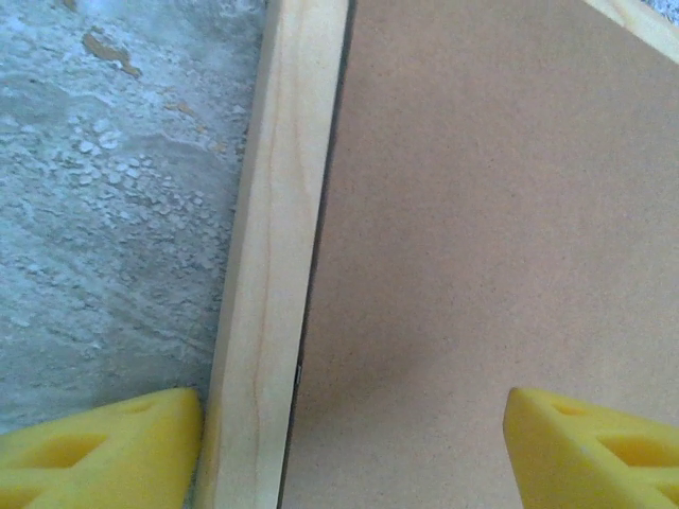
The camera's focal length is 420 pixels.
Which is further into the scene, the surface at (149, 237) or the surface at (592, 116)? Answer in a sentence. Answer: In terms of distance to the camera, between the surface at (149, 237) and the surface at (592, 116) the larger belongs to the surface at (592, 116).
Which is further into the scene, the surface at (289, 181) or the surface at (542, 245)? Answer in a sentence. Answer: In terms of distance to the camera, between the surface at (289, 181) and the surface at (542, 245) the larger belongs to the surface at (542, 245).
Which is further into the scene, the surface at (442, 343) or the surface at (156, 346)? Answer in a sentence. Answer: In terms of distance to the camera, between the surface at (442, 343) and the surface at (156, 346) the larger belongs to the surface at (442, 343).
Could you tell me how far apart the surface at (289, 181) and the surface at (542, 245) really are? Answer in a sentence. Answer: The distance separating the surface at (289, 181) and the surface at (542, 245) is roughly 9.1cm.
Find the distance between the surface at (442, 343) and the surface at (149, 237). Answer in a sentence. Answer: A string stretched from the surface at (442, 343) to the surface at (149, 237) would measure 8.2cm.
